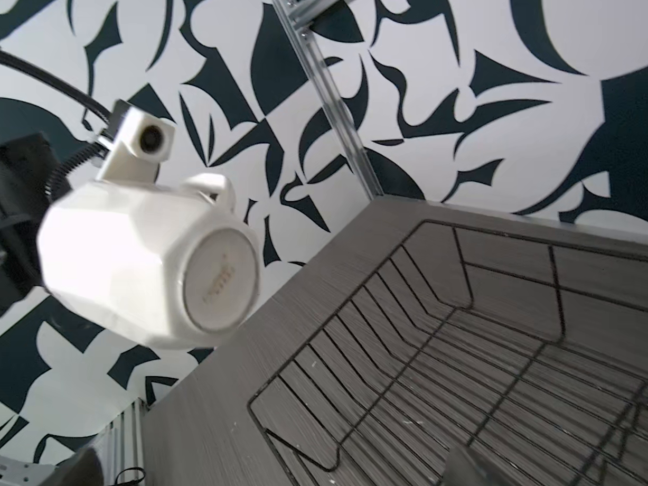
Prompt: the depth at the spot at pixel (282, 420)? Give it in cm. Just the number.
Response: 52.2

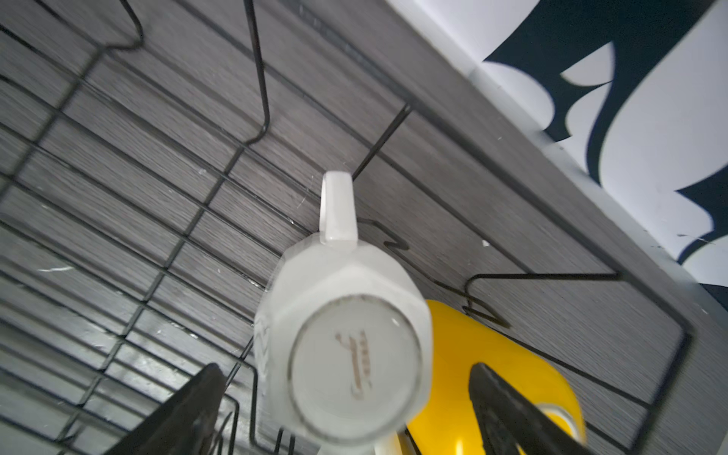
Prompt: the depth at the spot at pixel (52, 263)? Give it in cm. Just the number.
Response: 18.7

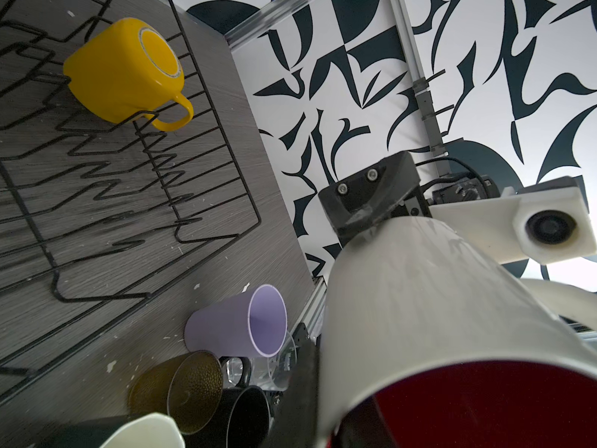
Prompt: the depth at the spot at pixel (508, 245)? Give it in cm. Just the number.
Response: 14.0

